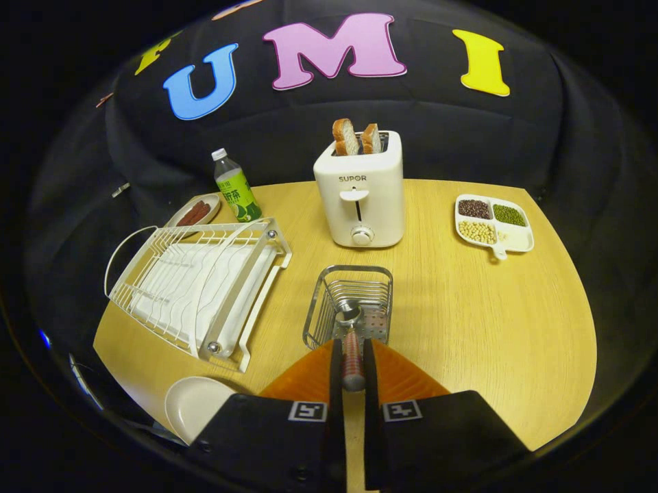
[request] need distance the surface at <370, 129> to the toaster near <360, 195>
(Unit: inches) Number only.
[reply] 6.3
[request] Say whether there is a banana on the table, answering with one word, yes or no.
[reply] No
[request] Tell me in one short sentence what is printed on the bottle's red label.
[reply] The bottle's label is green, not red, and its printing is hard to read clearly.
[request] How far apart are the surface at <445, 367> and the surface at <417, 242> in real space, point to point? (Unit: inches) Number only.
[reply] 8.9
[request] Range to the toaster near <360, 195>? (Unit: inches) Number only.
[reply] 10.6
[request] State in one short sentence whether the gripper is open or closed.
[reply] The gripper is nearly closed, with its fingers around the handle of a utensil.
